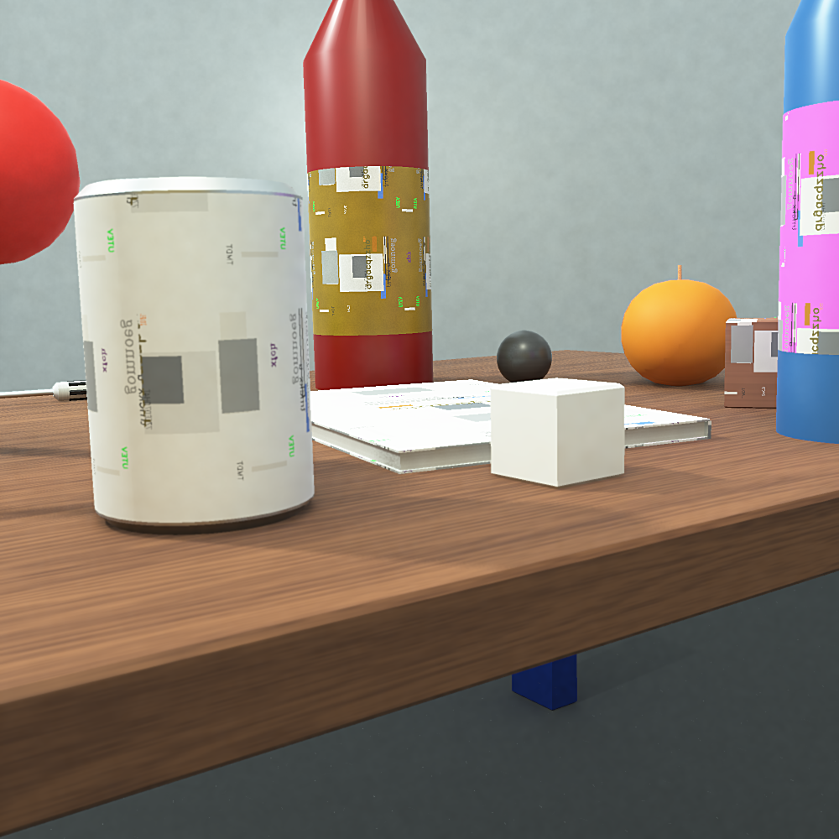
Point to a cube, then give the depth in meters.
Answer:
(557, 431), 0.370 meters

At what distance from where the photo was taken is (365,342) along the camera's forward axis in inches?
27.99

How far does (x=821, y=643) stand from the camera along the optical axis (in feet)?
7.252

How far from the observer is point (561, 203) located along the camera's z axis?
3770 mm

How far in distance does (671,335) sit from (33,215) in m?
0.414

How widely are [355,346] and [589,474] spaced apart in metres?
0.355

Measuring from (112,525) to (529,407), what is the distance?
0.507ft

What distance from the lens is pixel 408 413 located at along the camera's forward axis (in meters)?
0.525

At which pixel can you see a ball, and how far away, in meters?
(523,356), 0.711 meters

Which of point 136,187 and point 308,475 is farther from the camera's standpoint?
point 308,475

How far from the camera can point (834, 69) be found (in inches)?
17.31

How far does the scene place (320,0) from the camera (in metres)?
3.731

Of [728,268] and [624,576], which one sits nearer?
[624,576]

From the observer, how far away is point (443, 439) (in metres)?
0.437

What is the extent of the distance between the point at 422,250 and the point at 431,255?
3.146 meters

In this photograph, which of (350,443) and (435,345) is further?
(435,345)

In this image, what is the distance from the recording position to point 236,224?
0.309 meters

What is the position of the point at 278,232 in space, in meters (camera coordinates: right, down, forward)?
(-0.044, -0.059, 0.321)

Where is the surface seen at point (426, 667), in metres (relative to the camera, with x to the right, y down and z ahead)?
(0.002, 0.063, 0.259)
